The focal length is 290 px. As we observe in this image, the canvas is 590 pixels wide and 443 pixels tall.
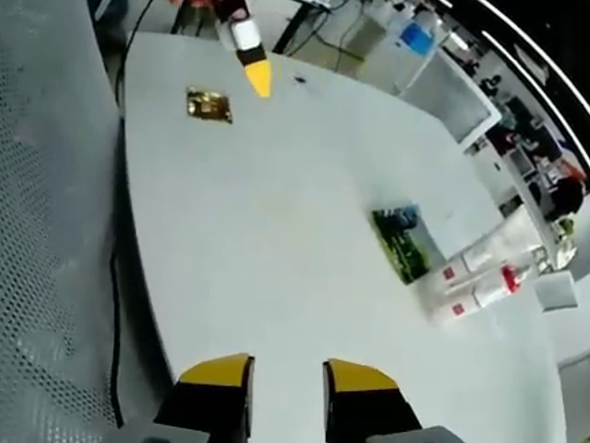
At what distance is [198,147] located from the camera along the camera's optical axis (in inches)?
11.89

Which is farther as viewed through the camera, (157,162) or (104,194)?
(157,162)

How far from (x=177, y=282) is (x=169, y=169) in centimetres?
11.9

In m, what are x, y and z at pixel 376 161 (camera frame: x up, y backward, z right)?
(0.109, -0.503, 0.149)

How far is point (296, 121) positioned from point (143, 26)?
1.624 metres

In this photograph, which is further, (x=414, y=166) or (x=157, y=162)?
(x=414, y=166)

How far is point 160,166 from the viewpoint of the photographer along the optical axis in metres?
0.263

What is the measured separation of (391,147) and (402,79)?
899 mm

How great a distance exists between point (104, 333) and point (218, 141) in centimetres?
24.3

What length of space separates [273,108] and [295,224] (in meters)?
0.208

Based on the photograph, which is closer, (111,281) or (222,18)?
(111,281)

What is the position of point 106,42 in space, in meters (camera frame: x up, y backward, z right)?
(1.089, -1.210, -1.116)

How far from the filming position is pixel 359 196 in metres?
0.411

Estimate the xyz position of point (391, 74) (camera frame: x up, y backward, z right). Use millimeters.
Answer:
(1488, -2533, 987)

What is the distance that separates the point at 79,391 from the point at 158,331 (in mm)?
85

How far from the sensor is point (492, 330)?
0.455 m

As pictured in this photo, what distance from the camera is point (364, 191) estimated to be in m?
0.425

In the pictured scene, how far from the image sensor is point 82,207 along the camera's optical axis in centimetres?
17.3

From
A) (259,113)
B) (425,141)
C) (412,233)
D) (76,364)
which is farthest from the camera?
(425,141)

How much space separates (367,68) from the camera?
2.740 meters

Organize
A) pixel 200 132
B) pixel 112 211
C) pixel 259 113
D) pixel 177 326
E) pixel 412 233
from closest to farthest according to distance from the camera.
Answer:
pixel 177 326
pixel 112 211
pixel 200 132
pixel 259 113
pixel 412 233

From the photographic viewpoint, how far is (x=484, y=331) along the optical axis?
0.431 metres

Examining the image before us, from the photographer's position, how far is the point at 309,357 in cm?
24.0
